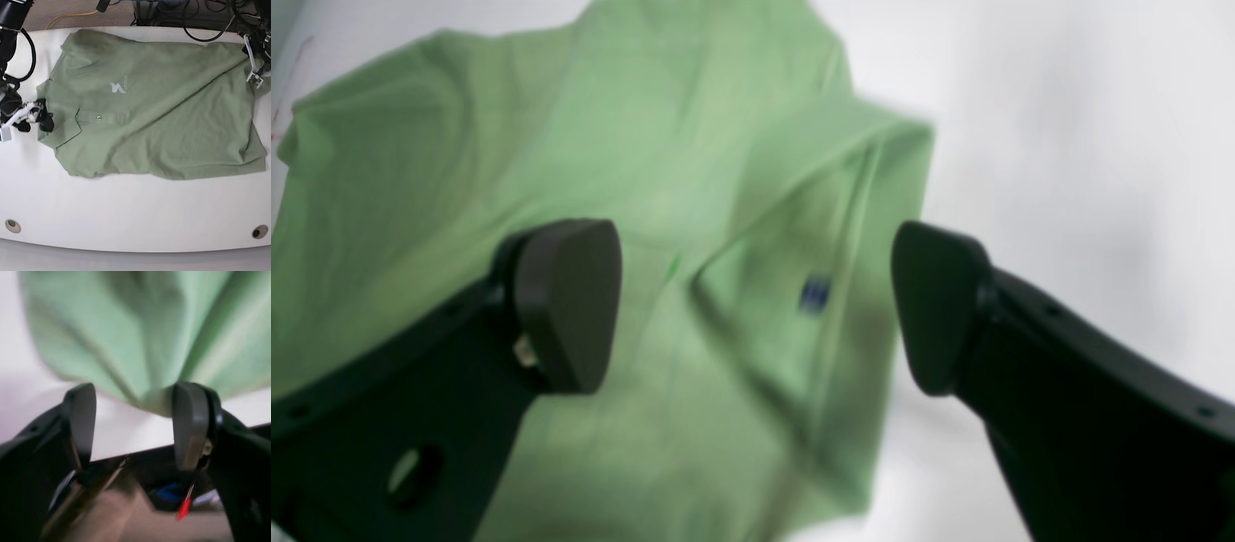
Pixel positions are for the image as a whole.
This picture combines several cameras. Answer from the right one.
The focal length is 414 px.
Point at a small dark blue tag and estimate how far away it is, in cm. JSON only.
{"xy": [816, 293], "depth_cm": 20.7}
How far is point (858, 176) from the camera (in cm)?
21.2
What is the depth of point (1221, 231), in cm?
15.6
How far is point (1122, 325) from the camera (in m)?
0.16
